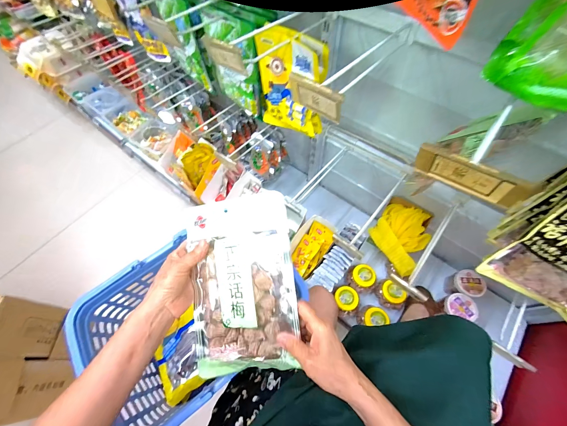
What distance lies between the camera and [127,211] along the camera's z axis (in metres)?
1.693

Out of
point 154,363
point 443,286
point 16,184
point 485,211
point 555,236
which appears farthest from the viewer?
point 16,184

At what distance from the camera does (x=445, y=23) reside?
273 millimetres

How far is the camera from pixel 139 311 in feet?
1.103

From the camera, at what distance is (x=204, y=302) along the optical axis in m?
0.396

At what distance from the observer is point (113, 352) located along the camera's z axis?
1.042ft

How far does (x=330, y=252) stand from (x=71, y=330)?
687mm

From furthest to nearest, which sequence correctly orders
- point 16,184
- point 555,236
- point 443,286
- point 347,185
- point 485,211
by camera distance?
point 16,184
point 347,185
point 443,286
point 485,211
point 555,236

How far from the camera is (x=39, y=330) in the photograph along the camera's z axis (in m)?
0.841

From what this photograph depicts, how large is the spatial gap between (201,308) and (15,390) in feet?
2.710

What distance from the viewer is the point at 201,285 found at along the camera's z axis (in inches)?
15.47

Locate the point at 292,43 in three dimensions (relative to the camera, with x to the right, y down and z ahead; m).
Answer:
(0.016, -0.315, 0.469)

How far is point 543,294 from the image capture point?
434 mm

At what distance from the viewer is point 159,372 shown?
0.574 m

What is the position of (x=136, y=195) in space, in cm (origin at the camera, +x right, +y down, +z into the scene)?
(-96.4, -11.6, 166.7)

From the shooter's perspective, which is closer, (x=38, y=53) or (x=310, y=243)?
(x=310, y=243)

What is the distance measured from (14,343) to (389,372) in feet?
3.416

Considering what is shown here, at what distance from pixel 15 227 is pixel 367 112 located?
6.514 ft

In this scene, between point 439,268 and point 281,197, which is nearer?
point 281,197

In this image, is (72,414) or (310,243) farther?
(310,243)

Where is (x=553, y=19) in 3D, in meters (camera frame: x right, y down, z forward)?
(0.251, -0.180, 0.235)

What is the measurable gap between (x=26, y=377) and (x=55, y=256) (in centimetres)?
87.1

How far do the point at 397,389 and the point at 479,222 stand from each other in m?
0.588
